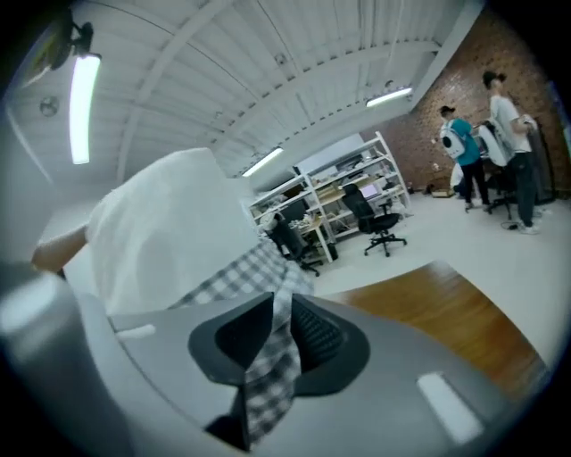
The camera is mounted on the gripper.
Which one's further back, point (307, 270) or point (327, 335)?
a: point (327, 335) b: point (307, 270)
Answer: b
whether point (321, 322) is farther from the viewer than point (300, 254)
a: Yes b: No
Answer: b
Need the farther of point (326, 324) and point (283, 231) from the camera.
a: point (326, 324) b: point (283, 231)
Answer: b
I want to know how far point (333, 318) is from point (300, 254).
a: 2592 millimeters b: 1610 millimeters
Answer: b
For this image, determine the depth of point (333, 318).
a: 75 millimeters b: 158 millimeters c: 36 millimeters
Answer: a
Find the real distance, not the image one, between point (321, 322) and point (283, 231).
a: 759 millimeters b: 356 millimeters c: 1620 millimeters d: 3458 millimeters
Answer: c
